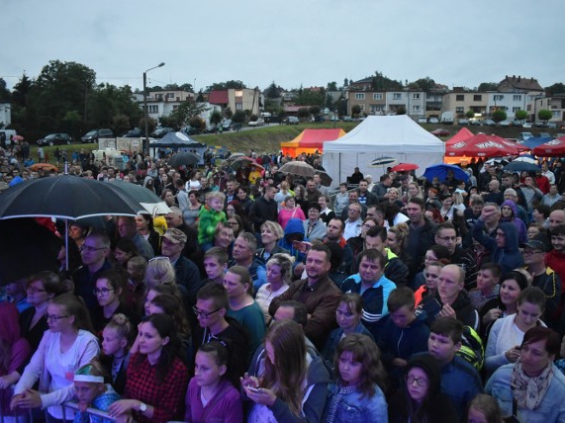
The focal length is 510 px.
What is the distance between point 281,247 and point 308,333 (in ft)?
8.36

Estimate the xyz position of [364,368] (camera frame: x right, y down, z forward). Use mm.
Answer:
(500, 954, 3108)

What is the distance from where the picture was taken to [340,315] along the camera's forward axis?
3.61 meters

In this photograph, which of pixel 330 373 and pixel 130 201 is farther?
pixel 130 201

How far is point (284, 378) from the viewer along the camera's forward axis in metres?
2.97

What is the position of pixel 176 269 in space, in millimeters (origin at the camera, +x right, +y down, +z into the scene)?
(-1079, 590, 5231)

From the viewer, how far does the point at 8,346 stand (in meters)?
3.90

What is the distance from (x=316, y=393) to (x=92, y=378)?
57.7 inches

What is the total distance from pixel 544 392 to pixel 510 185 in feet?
30.8

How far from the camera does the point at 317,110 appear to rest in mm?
79322

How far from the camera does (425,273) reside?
4678 mm

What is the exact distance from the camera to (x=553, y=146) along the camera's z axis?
17277 mm

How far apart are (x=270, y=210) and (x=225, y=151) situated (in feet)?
109

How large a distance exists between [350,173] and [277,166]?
6984 millimetres

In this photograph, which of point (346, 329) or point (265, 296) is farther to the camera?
point (265, 296)

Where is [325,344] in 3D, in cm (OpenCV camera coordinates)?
(32, 101, 388)

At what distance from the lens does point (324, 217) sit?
882cm

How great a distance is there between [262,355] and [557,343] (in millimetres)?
1846

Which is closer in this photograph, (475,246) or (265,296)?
(265,296)

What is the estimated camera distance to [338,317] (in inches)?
143

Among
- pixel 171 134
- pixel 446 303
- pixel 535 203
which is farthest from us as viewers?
pixel 171 134

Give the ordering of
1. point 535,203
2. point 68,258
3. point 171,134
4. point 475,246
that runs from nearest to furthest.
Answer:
point 68,258, point 475,246, point 535,203, point 171,134

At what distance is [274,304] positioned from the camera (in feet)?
13.3
